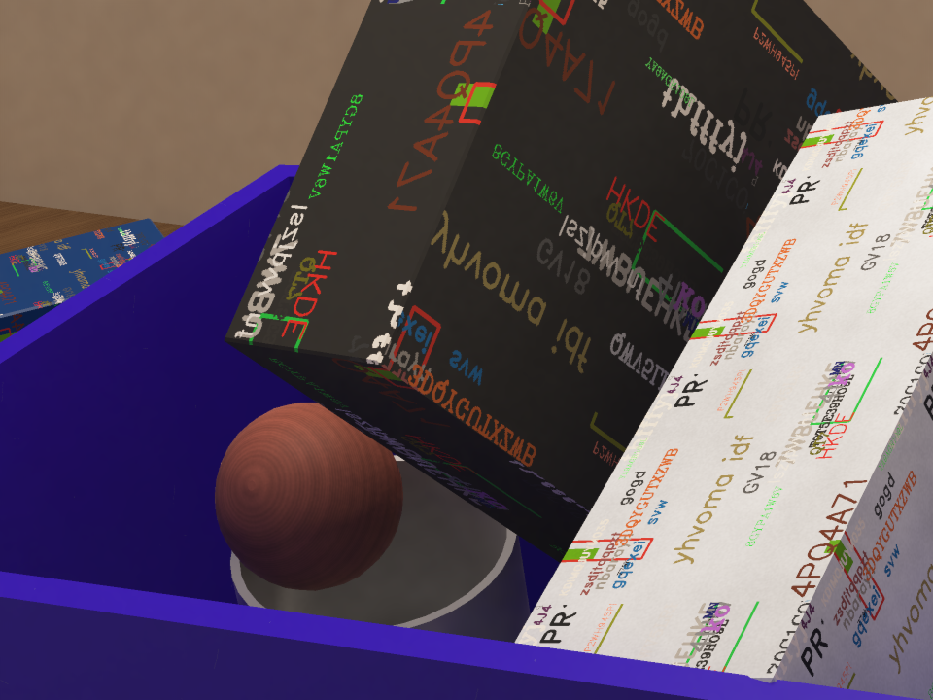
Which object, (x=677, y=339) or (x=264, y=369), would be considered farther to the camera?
(x=264, y=369)

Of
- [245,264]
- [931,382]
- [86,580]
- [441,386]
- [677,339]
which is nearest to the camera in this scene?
[931,382]

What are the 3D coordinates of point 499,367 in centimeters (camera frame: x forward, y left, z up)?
(64.9, -0.9, -0.5)

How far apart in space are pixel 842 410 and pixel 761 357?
1.53 inches

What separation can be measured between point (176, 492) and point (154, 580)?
31mm

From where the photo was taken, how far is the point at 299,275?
65.0 cm

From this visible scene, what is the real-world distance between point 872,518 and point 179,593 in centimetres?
34.8

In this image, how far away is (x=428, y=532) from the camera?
833 millimetres

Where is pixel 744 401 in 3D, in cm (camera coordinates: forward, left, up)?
(59.3, -6.7, -1.2)

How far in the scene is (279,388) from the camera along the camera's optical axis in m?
0.879

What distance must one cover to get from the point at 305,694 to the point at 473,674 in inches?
1.87

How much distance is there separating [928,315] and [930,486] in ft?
0.141

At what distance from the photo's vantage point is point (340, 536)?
0.755 m

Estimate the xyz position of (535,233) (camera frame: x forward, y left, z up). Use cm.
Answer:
(65.4, -1.8, 3.1)

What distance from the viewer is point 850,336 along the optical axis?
591 millimetres

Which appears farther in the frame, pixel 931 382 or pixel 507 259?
pixel 507 259

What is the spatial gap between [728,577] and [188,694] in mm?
133

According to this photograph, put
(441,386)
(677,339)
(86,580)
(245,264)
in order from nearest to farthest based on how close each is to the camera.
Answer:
(441,386) < (677,339) < (86,580) < (245,264)

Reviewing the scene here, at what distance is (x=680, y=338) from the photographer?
2.308 ft

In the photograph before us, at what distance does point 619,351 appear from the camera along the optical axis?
26.95 inches

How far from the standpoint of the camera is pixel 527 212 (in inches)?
25.63

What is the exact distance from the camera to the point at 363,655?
549 mm
